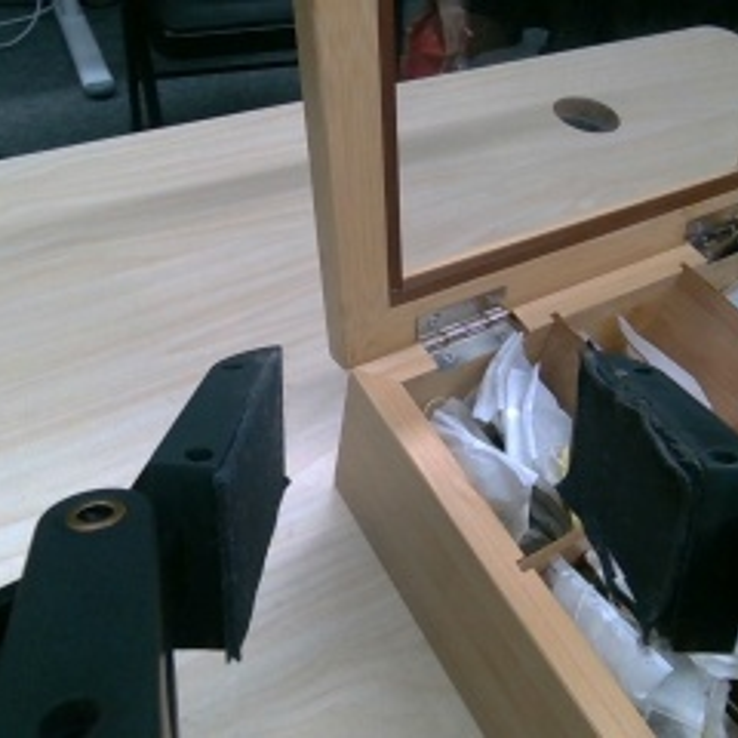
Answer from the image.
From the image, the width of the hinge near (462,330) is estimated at 1.8 cm.
